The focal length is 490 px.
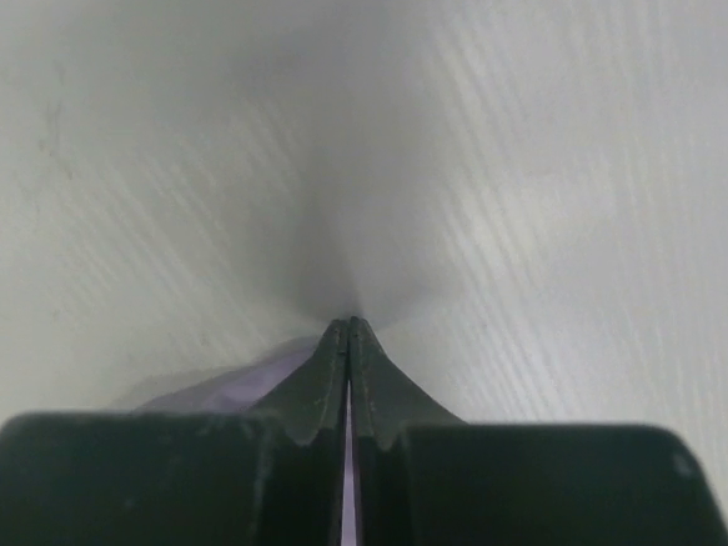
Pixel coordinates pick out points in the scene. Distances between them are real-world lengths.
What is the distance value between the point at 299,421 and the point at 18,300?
0.418 feet

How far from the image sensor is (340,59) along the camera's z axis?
115 millimetres

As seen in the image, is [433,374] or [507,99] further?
[433,374]

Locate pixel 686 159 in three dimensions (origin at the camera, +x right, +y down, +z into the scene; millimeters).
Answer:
(82, -29, 124)

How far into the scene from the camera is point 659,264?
0.14 metres

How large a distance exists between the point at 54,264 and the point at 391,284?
102mm

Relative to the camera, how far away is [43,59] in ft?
0.38

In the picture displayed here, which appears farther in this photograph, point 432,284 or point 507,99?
point 432,284

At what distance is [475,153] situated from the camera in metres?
0.12

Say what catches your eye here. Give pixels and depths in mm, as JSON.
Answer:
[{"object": "counter", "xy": [515, 154], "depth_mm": 125}]

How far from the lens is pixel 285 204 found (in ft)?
0.44

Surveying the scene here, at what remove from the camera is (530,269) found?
0.462 ft

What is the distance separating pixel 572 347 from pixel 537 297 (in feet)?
0.08

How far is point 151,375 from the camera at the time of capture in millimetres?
165

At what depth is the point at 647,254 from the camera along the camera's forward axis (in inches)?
5.40

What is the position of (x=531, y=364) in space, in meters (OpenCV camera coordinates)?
(0.054, 0.029, 0.158)

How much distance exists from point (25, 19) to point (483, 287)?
0.14 metres

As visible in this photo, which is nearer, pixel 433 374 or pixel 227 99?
pixel 227 99
